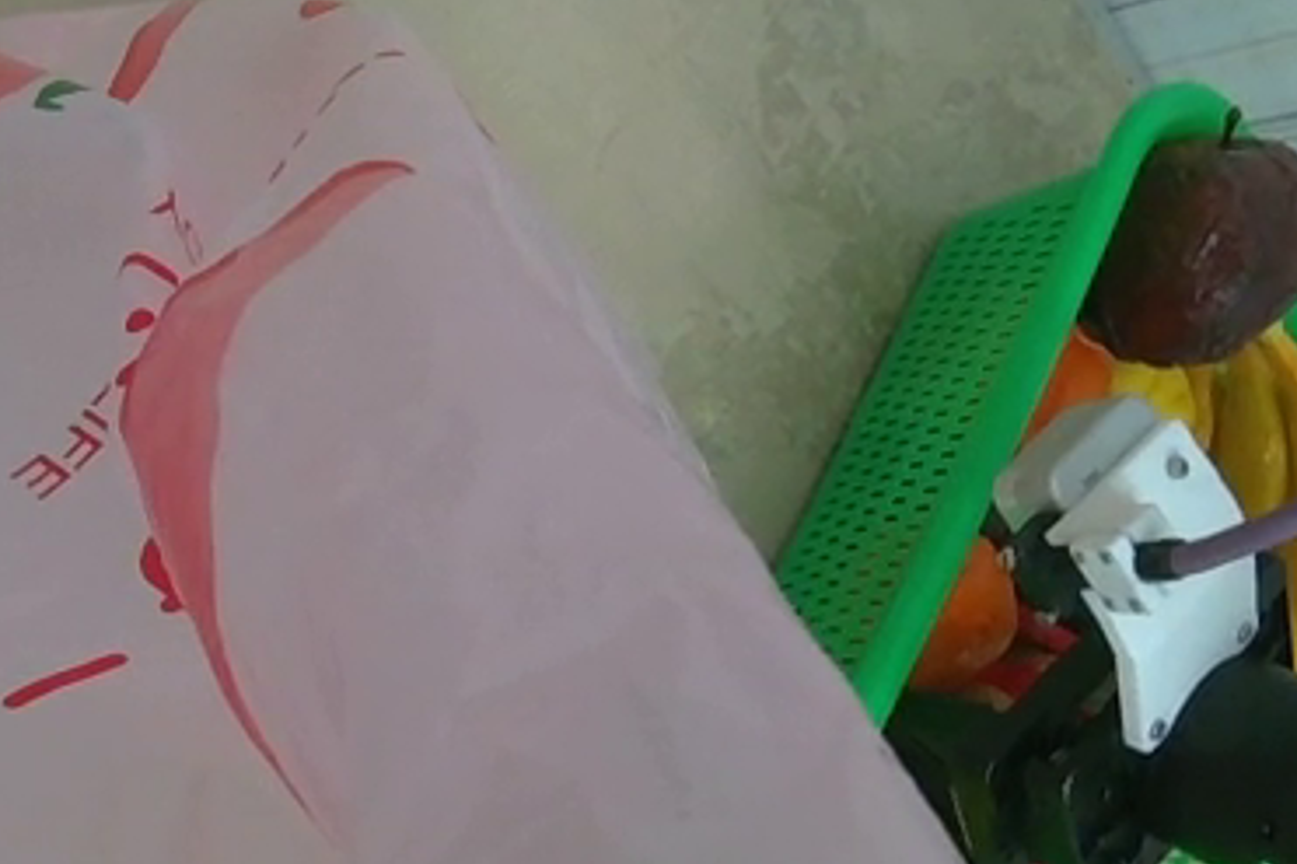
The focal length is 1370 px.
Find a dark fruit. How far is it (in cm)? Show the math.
Position in the image: (1207, 236)
Opposite edges: (1157, 366), (1269, 141)
Span in pixels = sqrt((1269 - 1157)^2 + (366 - 141)^2) = 251 px
Real span: about 8.2 cm
Depth = focal length * real span / span in pixels = 1370 * 8.2 / 251 = 44.8 cm
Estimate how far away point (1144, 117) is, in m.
0.46
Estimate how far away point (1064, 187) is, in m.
0.49
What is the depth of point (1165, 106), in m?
0.46
